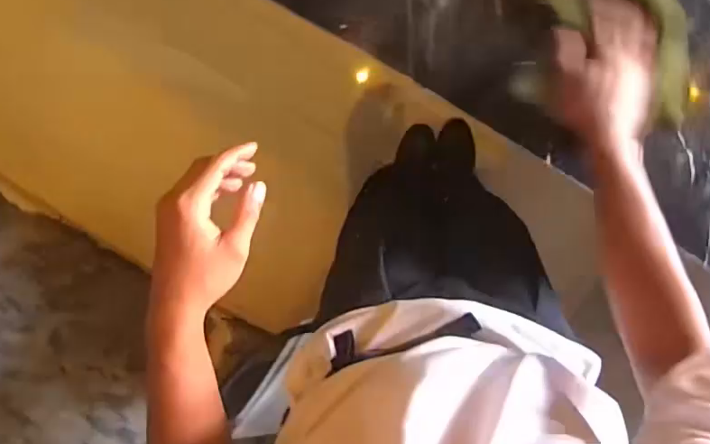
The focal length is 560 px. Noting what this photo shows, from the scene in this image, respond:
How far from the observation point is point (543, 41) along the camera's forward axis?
1.807 ft

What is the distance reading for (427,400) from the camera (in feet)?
1.235

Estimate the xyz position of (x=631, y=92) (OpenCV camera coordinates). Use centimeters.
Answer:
(30.1, -13.1, 53.9)

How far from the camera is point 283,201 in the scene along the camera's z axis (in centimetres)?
161.3

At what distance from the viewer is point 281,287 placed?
1.658 metres

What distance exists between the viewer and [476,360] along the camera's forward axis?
1.523 ft

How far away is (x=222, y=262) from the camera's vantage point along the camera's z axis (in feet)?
1.431

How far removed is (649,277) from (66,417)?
3.605 feet

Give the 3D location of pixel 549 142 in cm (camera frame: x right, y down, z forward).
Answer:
(21.5, -8.4, 58.4)

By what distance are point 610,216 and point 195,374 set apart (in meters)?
0.406

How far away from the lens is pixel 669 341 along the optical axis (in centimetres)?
41.3

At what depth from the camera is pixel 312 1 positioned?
582 mm

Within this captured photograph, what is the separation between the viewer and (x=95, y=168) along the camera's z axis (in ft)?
5.751

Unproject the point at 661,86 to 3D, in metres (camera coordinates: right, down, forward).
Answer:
(0.351, -0.142, 0.551)
